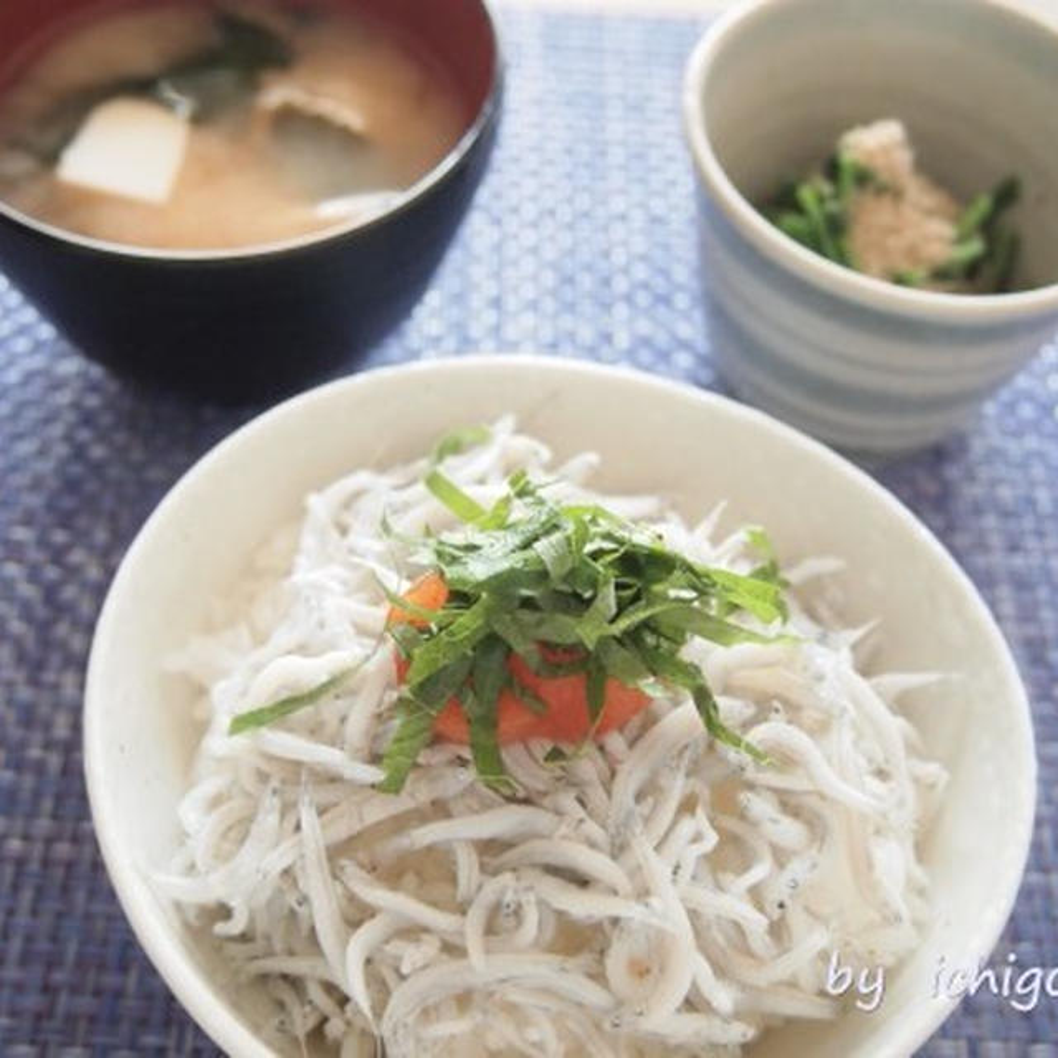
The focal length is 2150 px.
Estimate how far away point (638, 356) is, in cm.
42.3
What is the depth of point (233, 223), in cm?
39.2
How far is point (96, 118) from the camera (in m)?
0.403
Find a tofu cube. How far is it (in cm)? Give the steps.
Position in the image: (126, 151)
Edges: (58, 164), (185, 141)
Span in the image = √((185 - 58)² + (164 - 141)²) = 129 px
Actual span ≈ 2.4 cm
Distance from the camera = focal length × actual span / span in the image = 2150 × 2.4 / 129 = 40.0 cm
